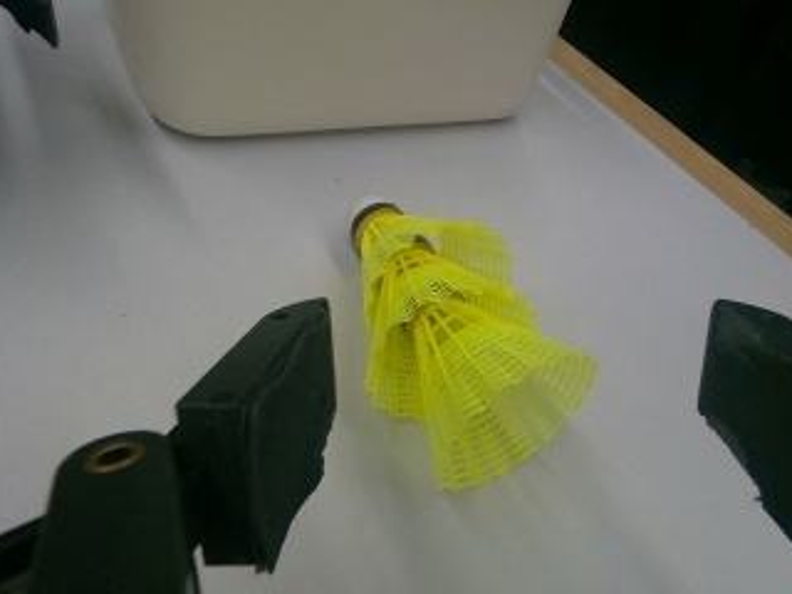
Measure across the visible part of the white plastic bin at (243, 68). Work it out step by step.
Real span ≈ 23.1 cm
Edge pixels: (127, 68), (540, 68)
Apparent span = 540 − 127 = 413 px
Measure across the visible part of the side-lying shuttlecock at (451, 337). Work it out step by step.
Real span ≈ 12.3 cm
Edge pixels: (359, 214), (533, 448)
Apparent span = √((533 − 359)² + (448 − 214)²) = 292 px
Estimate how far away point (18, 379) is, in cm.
17.4
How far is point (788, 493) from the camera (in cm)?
7.5
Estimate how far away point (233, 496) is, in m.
0.065
